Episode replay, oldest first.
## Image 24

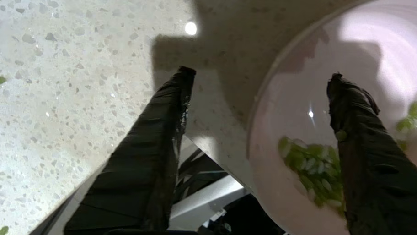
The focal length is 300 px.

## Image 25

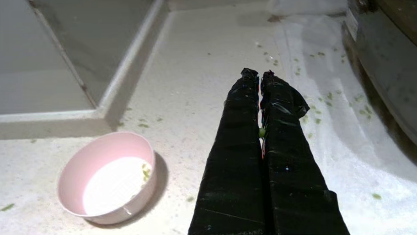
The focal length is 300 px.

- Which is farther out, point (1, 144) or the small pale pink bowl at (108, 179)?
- point (1, 144)
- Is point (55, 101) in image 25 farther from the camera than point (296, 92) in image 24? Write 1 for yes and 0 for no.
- 1
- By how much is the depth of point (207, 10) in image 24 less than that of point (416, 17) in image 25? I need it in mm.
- 136 mm
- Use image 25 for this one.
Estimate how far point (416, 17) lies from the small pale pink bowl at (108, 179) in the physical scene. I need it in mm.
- 412 mm
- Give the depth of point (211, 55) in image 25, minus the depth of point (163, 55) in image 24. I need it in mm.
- 440 mm
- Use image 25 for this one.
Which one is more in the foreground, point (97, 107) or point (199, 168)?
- point (199, 168)
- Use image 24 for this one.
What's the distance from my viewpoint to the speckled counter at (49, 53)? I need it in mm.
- 150 mm
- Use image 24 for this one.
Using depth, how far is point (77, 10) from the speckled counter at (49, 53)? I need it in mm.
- 26 mm
